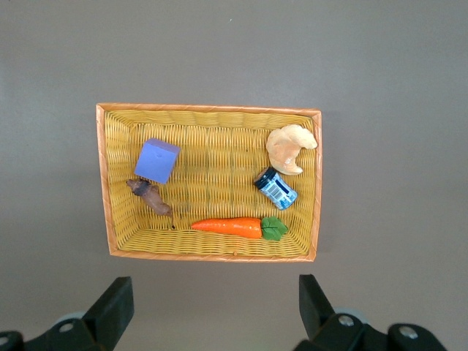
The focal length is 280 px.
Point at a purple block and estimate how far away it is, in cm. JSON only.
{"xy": [158, 155], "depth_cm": 50.2}
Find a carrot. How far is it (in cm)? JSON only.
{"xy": [247, 227], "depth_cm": 56.1}
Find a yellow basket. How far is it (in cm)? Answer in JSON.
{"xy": [221, 139], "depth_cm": 55.9}
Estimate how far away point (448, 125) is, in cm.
56.0
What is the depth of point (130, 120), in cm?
53.2
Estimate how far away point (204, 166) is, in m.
0.567
